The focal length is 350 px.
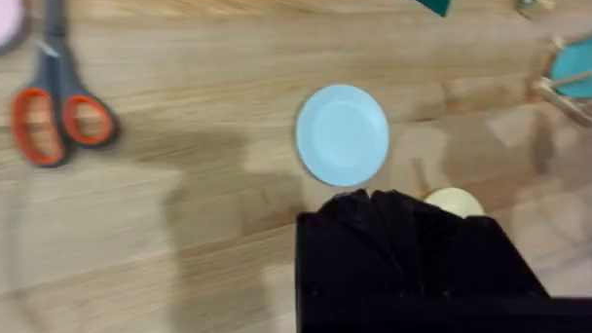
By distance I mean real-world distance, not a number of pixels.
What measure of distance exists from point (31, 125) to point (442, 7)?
480 millimetres

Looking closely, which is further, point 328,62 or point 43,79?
point 328,62

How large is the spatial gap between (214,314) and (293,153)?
183 millimetres

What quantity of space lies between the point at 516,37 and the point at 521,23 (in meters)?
0.023

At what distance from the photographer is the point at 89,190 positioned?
1.038 feet

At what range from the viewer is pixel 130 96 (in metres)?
0.334

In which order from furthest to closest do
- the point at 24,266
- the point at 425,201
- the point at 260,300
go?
1. the point at 425,201
2. the point at 260,300
3. the point at 24,266

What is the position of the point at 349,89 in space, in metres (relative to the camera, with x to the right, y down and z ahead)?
(0.061, -0.088, 0.408)

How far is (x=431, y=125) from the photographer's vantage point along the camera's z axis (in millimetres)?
453

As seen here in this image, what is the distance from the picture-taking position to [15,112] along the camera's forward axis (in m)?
0.291

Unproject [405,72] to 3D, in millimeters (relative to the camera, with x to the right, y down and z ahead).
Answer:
(135, -116, 443)

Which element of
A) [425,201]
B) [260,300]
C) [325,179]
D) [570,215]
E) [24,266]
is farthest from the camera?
[570,215]

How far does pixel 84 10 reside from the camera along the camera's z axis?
326mm

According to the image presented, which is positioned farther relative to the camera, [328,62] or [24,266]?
[328,62]

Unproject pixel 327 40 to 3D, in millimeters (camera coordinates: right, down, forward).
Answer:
(36, -144, 409)

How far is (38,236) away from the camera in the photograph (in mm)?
300

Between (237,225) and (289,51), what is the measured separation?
0.647 ft

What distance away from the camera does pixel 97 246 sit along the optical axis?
31.6 cm

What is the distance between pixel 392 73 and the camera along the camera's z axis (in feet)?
1.433

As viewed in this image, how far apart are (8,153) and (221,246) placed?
0.663 ft

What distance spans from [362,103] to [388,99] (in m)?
0.040

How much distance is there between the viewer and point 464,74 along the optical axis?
1.559ft

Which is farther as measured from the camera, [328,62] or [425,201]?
[425,201]
